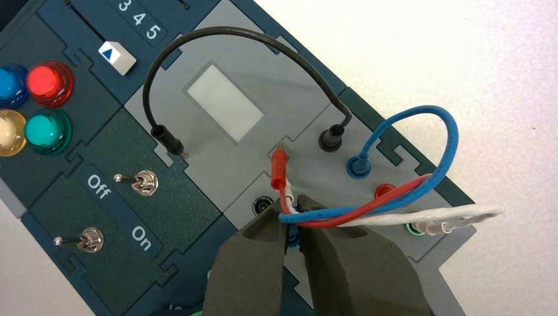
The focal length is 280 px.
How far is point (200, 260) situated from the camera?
16.3 cm

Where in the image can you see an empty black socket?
[263, 206]

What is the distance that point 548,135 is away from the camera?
152 millimetres

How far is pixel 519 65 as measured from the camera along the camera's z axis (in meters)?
0.16

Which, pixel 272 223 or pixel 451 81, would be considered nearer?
pixel 272 223

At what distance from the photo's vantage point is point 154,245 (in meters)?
0.17

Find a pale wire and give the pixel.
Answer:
(447, 213)

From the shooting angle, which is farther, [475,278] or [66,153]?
[66,153]

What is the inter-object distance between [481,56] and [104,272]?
0.26 metres

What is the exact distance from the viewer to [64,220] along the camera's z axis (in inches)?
6.91

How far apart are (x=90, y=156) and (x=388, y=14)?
7.97 inches

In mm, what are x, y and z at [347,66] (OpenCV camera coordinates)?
(43, -55, 165)

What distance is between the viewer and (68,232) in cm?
17.5

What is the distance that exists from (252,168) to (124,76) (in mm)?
98

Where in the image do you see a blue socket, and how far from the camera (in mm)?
[357, 166], 151 mm

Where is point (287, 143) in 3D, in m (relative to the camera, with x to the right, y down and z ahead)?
(0.007, -0.009, 0.158)

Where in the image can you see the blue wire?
(452, 137)

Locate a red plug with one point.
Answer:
(280, 168)

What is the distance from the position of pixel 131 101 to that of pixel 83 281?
11.7 centimetres

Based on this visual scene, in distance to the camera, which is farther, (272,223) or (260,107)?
(260,107)

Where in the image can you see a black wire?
(224, 30)

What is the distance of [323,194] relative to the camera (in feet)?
0.51

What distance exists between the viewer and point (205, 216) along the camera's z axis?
0.16 meters
